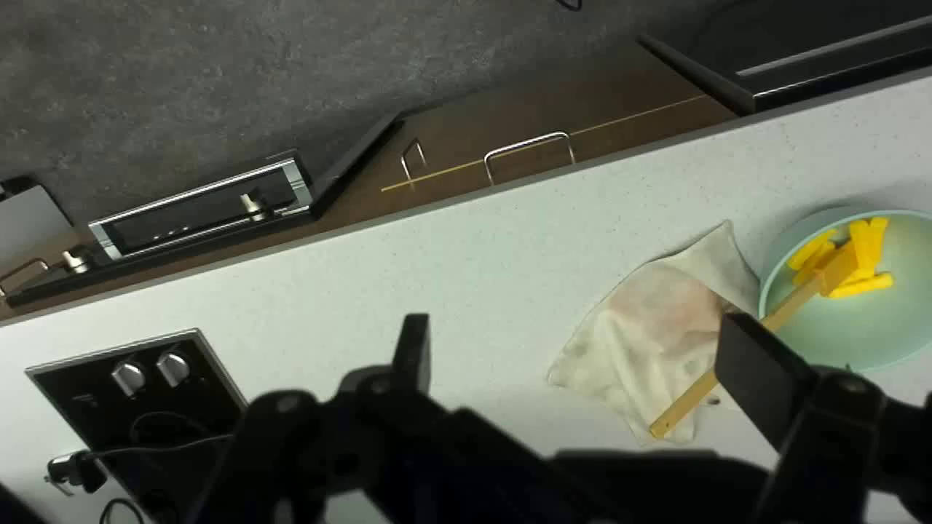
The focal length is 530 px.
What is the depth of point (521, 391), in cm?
68.5
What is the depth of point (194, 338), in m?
0.71
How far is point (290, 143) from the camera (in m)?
1.60
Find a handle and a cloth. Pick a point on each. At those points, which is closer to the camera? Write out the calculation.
Handle: at (548, 137), depth ≈ 68.4 cm
Cloth: at (638, 350), depth ≈ 62.2 cm
Comparison: 62.2 < 68.4
Answer: cloth
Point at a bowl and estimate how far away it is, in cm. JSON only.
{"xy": [859, 332], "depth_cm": 54.6}
